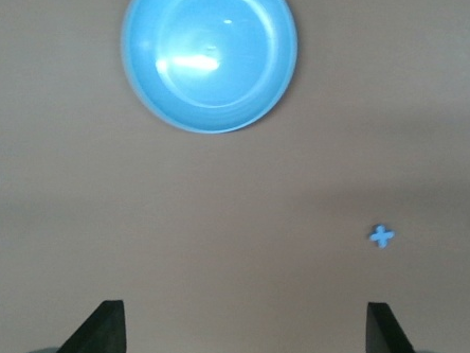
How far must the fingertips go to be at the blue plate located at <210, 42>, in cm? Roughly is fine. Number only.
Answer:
40
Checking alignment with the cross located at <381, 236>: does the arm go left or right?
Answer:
right
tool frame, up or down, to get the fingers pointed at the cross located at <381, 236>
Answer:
down
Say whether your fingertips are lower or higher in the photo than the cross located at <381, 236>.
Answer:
lower
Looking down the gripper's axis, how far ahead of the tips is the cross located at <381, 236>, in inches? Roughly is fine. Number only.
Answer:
14
